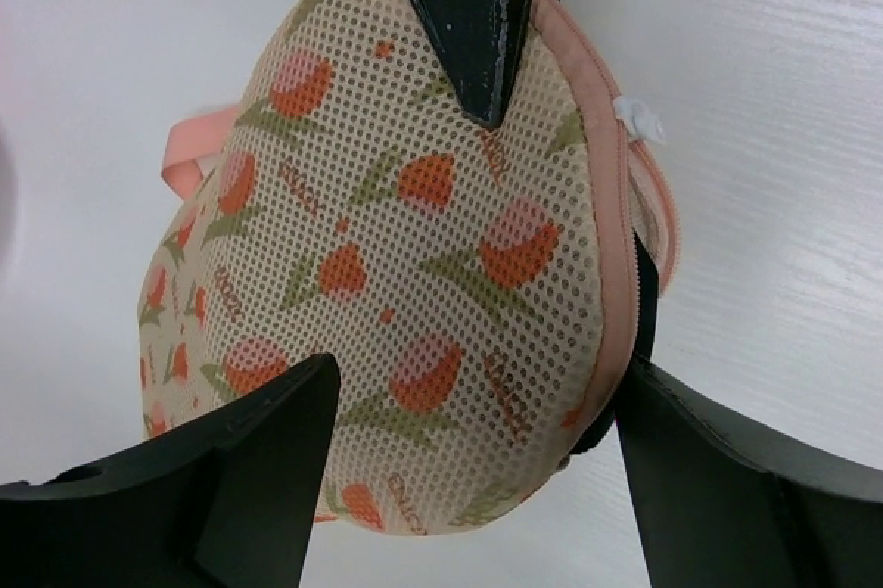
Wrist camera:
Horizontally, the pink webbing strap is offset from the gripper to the left.
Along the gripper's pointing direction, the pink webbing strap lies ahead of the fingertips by 173 mm.
